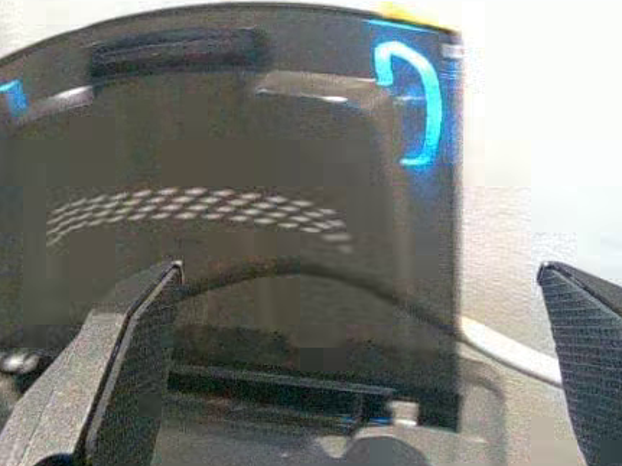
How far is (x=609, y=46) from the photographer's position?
1.718ft

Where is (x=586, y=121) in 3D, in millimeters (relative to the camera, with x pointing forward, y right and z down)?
(539, 255, -103)

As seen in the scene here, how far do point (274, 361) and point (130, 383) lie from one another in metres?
0.377

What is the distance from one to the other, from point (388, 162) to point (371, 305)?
0.103m

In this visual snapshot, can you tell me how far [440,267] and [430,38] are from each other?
15.5 centimetres

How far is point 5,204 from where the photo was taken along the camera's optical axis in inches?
20.10

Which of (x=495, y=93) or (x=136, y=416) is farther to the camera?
(x=495, y=93)

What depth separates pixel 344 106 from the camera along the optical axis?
1.340ft

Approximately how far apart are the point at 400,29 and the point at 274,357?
256 millimetres

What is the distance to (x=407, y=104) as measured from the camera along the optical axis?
39.6cm

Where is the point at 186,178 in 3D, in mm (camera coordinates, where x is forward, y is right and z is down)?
(458, -98, -43)

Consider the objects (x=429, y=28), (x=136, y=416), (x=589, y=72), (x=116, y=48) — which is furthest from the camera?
(x=589, y=72)

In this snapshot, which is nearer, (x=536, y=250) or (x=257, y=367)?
(x=257, y=367)

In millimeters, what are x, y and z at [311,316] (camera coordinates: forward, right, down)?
(440, 0, 62)

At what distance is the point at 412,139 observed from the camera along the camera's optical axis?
1.306 ft

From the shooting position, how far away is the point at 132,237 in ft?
1.586

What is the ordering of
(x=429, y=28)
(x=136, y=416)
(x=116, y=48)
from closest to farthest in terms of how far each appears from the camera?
(x=136, y=416), (x=429, y=28), (x=116, y=48)

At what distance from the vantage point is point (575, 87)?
1.763 ft

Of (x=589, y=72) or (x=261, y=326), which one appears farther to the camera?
(x=589, y=72)

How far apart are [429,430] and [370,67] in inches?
9.64

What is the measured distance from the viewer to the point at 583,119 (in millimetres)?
540

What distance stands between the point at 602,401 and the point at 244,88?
0.373m

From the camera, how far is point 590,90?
0.534 metres
